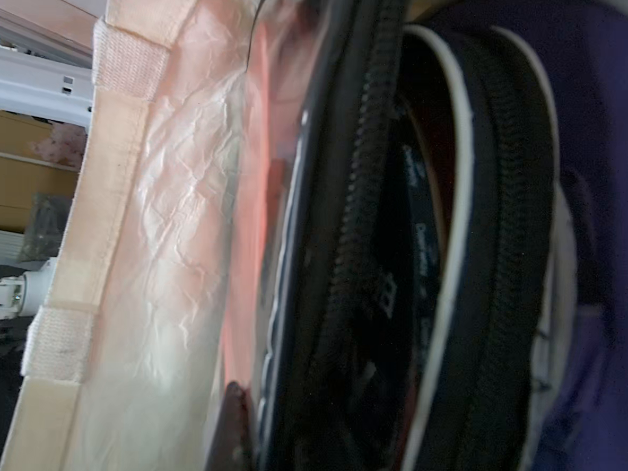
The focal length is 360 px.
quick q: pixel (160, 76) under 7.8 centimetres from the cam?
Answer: No
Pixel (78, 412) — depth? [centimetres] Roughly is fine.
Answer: 20 centimetres
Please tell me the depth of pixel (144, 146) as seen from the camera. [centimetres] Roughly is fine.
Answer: 19 centimetres
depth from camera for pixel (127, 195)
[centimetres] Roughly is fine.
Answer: 19 centimetres
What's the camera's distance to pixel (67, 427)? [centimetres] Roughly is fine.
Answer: 19 centimetres
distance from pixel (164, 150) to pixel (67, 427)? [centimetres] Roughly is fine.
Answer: 15 centimetres
